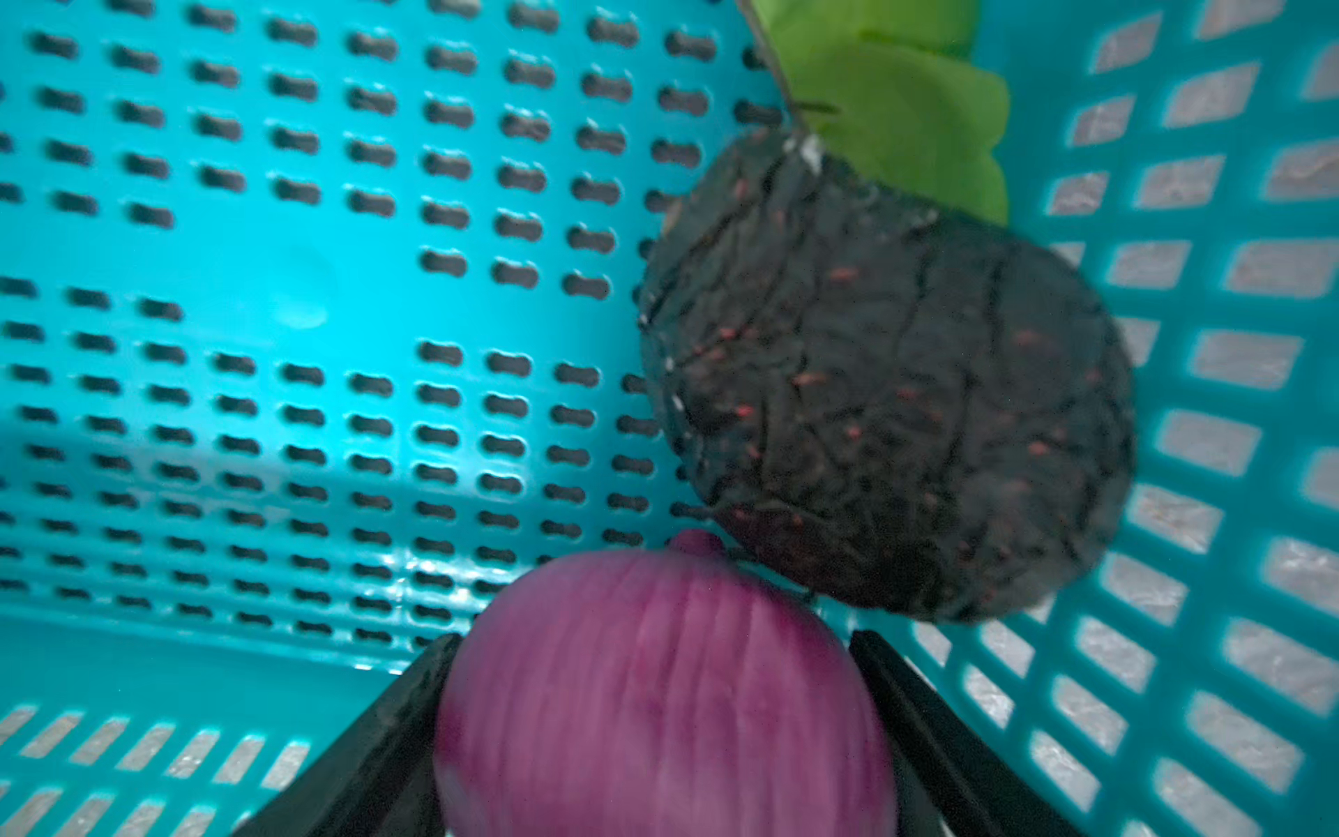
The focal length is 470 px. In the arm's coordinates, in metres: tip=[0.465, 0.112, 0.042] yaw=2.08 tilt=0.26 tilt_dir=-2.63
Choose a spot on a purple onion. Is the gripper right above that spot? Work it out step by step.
Purple onion: at (663, 696)
Going straight down, the gripper lands at: (653, 592)
Gap right in the image ≈ 0.001 m
Gap up in the image ≈ 0.021 m (measured in the arm's xy plane; from this camera angle, the point appears below the landing spot)
Image right, in the arm's axes = (cos(yaw), sin(yaw)) = (cos(2.08), sin(2.08)) = (-0.487, 0.873)
Image up, in the arm's axes = (-sin(yaw), cos(yaw)) = (-0.873, -0.487)
Move = gap right × image right + gap up × image up = 0.001 × (-0.487, 0.873) + 0.021 × (-0.873, -0.487) = (-0.019, -0.009) m
Goal = tip + move = (0.465, 0.112) + (-0.019, -0.009) = (0.446, 0.103) m
Distance to move = √((-0.019)² + (-0.009)²) = 0.021 m
Lined up (within 0.02 m)? 0.021 ≥ 0.02, so no
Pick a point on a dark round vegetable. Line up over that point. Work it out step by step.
Dark round vegetable: at (884, 391)
Going straight down, the gripper lands at: (653, 592)
Gap right in the image ≈ 0.027 m
Gap up in the image ≈ 0.058 m
Image right, in the arm's axes = (cos(yaw), sin(yaw)) = (cos(2.08), sin(2.08)) = (-0.487, 0.873)
Image up, in the arm's axes = (-sin(yaw), cos(yaw)) = (-0.873, -0.487)
Move = gap right × image right + gap up × image up = 0.027 × (-0.487, 0.873) + 0.058 × (-0.873, -0.487) = (-0.064, -0.005) m
Goal = tip + move = (0.465, 0.112) + (-0.064, -0.005) = (0.401, 0.107) m
Distance to move = √((-0.064)² + (-0.005)²) = 0.064 m
Already lined up (within 0.02 m)? 0.064 ≥ 0.02, so no
